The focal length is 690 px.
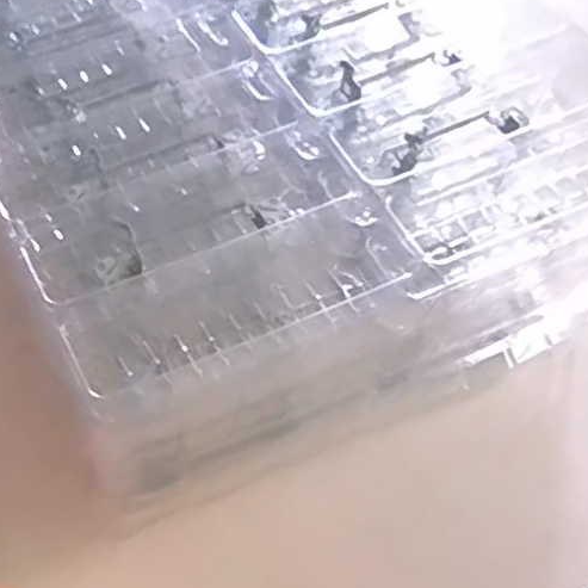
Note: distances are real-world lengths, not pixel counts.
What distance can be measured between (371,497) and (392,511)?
0.014 m

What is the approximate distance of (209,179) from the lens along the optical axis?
1.294ft

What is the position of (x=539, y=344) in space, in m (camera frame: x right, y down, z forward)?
(0.146, 0.036, 0.479)

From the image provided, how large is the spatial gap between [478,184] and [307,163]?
3.59 inches

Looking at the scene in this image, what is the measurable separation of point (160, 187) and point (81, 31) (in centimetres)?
13.4

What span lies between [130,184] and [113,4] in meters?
0.150

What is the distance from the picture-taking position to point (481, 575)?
41.2 centimetres

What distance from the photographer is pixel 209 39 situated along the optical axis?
1.486ft

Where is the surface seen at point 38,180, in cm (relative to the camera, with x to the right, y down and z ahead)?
(-14.1, -6.2, 37.5)

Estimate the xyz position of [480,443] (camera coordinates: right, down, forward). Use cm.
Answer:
(11.3, 9.7, 46.5)

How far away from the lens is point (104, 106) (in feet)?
1.348

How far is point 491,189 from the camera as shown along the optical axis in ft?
1.376

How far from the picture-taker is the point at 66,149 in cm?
39.2

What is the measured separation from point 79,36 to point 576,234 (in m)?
0.308

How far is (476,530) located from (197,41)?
339 mm

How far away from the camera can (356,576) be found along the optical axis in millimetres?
396

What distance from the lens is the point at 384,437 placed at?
44.8 cm

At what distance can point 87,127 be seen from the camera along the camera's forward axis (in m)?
0.400
